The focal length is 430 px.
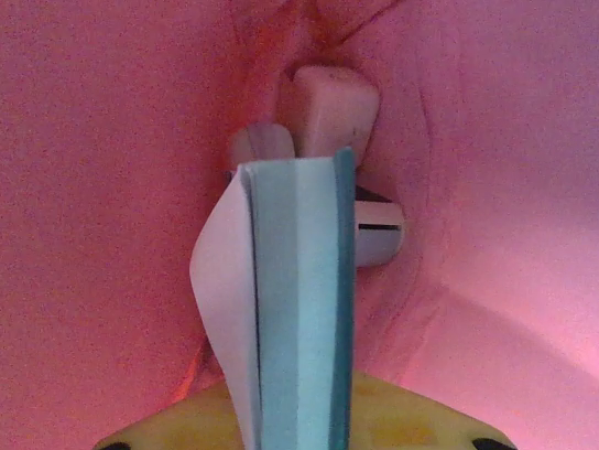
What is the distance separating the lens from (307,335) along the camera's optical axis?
0.184 feet

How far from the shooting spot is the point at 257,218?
57mm

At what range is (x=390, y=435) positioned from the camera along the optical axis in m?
0.071

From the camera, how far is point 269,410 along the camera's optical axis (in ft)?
0.181

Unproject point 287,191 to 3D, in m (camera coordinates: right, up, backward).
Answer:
(-0.002, 0.004, -0.057)

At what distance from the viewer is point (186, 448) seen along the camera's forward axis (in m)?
0.063

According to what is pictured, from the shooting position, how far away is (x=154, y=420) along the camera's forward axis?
0.069 meters

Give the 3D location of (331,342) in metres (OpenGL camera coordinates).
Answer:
(0.004, -0.015, -0.056)

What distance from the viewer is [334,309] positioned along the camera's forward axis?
5.6 centimetres

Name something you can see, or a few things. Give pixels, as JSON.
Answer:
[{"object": "white sheet", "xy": [219, 293]}]

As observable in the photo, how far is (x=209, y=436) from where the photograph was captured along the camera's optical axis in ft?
0.220
